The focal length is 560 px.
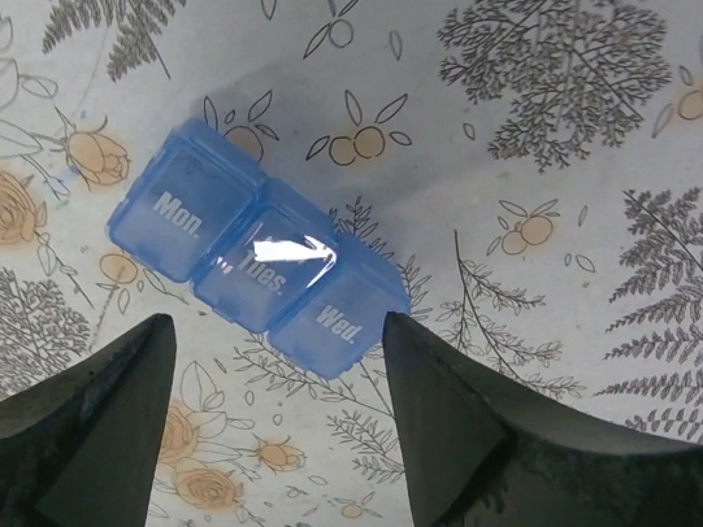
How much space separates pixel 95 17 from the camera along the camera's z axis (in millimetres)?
140

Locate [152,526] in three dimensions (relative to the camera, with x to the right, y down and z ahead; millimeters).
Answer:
(-92, 122, 253)

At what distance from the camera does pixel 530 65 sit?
15.7cm

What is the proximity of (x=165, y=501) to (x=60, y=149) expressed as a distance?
165 millimetres

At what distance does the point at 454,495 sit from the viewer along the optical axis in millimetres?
92

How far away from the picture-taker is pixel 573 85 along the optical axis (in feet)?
0.53

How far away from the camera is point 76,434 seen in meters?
0.08

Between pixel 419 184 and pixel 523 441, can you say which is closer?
pixel 523 441

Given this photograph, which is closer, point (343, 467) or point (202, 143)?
point (202, 143)

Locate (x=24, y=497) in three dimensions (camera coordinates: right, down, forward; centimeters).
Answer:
(-3.7, 2.7, 6.0)

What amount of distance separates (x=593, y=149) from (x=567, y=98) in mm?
19

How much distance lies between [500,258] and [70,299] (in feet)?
0.48

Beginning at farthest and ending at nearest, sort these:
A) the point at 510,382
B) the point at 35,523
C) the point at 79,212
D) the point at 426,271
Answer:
the point at 426,271
the point at 79,212
the point at 510,382
the point at 35,523

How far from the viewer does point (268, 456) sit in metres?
0.23

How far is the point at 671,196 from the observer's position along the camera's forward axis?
0.18 meters

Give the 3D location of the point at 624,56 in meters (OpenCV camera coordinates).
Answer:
(0.072, -0.056, 0.158)

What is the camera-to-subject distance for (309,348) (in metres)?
0.17

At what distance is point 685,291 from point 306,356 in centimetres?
12.9

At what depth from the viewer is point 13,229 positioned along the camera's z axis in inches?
6.69

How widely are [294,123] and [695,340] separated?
161 mm

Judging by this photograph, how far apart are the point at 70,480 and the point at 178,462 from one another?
6.66 inches

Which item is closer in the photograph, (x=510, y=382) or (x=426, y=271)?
(x=510, y=382)

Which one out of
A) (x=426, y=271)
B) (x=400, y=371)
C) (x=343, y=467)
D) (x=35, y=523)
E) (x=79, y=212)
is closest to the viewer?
(x=35, y=523)
